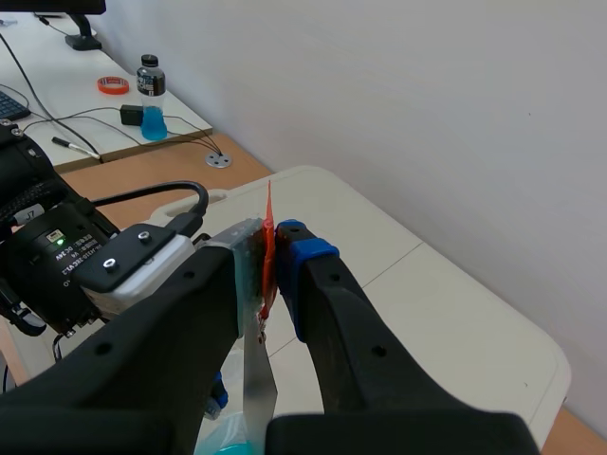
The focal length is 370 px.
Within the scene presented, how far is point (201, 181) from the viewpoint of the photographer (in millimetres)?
981

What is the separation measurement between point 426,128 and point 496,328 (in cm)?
37.7

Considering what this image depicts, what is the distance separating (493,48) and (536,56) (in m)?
0.063

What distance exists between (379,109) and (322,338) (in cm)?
73.5

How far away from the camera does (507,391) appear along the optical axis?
462 mm

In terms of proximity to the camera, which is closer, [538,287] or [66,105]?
[538,287]

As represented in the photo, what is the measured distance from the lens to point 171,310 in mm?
75

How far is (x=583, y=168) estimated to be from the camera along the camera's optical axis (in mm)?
554

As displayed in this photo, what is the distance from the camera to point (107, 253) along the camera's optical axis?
0.552 feet

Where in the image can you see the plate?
(256, 379)

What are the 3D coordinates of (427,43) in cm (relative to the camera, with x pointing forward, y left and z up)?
(64.0, -20.6, 31.8)

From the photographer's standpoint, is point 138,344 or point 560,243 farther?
point 560,243

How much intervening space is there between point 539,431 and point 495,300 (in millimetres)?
190

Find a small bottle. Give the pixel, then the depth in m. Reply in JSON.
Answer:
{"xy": [149, 76], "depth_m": 0.932}

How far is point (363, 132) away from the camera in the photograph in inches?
31.73

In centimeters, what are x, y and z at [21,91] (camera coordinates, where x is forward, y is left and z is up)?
(107.8, 84.8, 39.6)

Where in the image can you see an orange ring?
[112, 84]

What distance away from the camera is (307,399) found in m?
0.403

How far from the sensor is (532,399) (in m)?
0.460

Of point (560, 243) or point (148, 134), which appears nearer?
point (560, 243)
